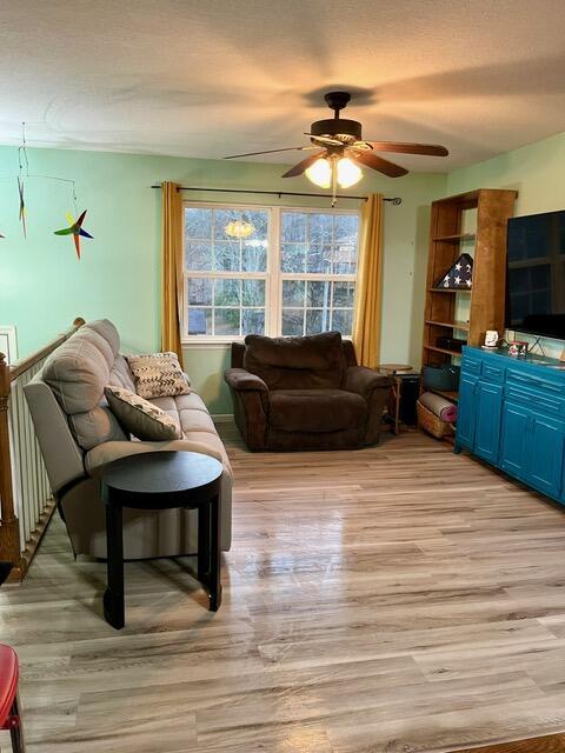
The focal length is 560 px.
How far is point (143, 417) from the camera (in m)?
2.85
